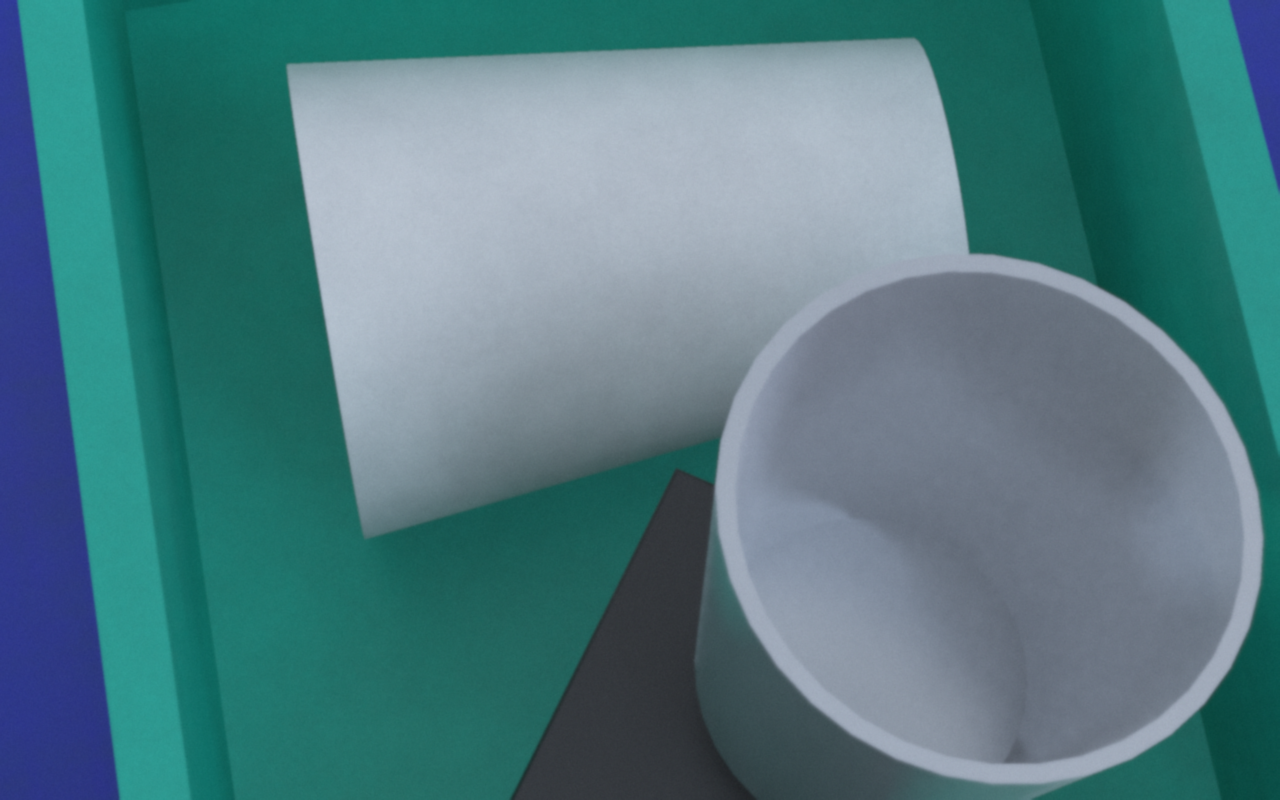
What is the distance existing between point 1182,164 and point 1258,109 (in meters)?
0.125

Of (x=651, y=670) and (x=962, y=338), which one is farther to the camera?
(x=651, y=670)

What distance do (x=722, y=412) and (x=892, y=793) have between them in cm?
11.9

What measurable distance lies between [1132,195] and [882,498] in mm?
84

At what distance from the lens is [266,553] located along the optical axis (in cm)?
77.7

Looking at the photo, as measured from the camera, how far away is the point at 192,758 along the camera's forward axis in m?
0.655

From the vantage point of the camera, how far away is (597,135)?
72.0 centimetres

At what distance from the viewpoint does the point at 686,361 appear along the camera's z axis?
0.723m

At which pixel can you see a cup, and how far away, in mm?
(968,540), 705 mm

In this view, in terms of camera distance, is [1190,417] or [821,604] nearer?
[1190,417]

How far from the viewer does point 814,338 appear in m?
0.638

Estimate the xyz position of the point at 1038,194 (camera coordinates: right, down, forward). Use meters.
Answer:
(0.078, -0.040, 0.805)

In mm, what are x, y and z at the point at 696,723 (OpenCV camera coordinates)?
(10, 55, 703)

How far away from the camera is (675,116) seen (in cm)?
72.4

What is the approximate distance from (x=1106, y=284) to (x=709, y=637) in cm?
16.1

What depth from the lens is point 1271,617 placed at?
68.3 cm

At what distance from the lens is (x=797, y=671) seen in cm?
61.2
